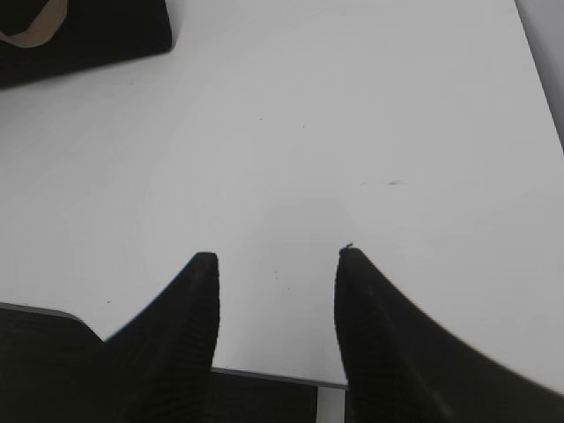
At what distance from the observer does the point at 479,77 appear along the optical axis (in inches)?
15.44

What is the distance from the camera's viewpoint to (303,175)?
330mm

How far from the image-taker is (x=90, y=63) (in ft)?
1.310

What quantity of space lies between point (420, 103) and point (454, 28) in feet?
0.369

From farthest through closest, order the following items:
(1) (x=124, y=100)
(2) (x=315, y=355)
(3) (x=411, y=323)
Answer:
(1) (x=124, y=100) > (2) (x=315, y=355) > (3) (x=411, y=323)

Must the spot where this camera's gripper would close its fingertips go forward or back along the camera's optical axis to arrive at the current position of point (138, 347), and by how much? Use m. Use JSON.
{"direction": "back", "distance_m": 0.047}

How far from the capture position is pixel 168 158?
33.7 centimetres

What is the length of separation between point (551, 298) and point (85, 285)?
307mm

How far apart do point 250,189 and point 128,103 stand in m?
0.135

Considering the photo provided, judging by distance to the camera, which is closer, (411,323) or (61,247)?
(411,323)

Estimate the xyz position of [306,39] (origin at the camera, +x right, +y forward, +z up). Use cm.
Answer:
(2.1, 41.5, 15.0)

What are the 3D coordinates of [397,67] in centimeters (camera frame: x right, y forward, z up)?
(10.3, 39.7, 11.7)

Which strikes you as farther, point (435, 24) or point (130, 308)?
point (435, 24)

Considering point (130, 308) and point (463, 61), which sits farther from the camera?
point (463, 61)

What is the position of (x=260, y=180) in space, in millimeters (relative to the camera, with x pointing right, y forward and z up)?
(-18, 328, 12)

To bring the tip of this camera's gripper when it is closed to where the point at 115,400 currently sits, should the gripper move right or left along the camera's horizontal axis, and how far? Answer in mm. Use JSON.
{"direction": "left", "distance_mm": 22}

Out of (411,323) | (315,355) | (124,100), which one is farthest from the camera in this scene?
(124,100)

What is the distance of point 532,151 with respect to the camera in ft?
1.153

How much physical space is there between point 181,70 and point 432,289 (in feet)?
0.903

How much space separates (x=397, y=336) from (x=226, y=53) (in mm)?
367

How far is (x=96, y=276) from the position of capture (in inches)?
11.31

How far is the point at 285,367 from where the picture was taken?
0.260m

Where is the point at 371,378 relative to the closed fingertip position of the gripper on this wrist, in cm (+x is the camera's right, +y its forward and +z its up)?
(1.9, -3.4, -1.1)

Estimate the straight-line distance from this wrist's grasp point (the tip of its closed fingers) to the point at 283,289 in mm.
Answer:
167

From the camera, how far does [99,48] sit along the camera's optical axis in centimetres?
39.4

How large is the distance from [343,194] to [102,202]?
0.176 metres

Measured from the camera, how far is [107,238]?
301 millimetres
